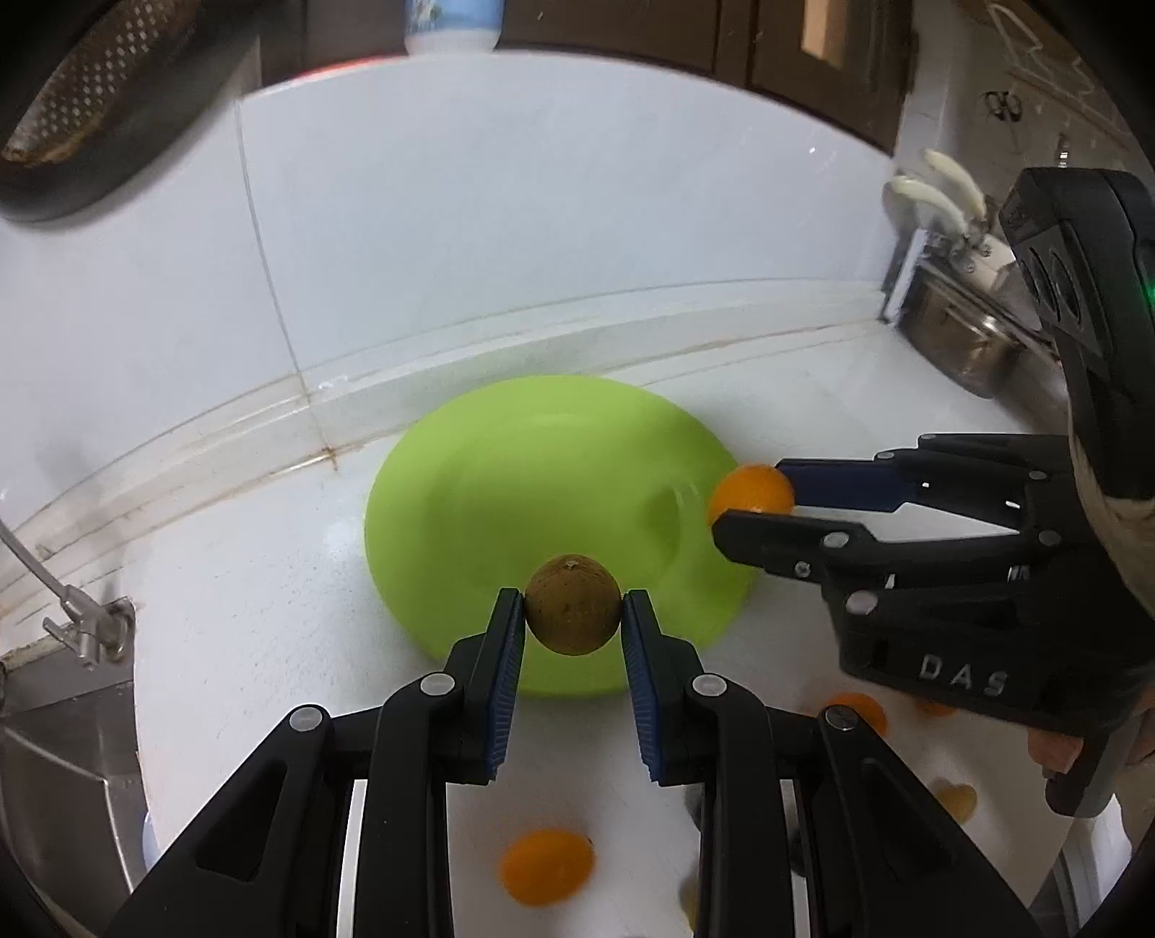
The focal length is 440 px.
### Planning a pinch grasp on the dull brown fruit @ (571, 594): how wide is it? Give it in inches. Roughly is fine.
1 in

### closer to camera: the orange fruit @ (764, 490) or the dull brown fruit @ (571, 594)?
the dull brown fruit

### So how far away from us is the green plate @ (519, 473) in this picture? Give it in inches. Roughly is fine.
11 in

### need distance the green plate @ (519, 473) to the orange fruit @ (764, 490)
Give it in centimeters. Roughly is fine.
16 cm

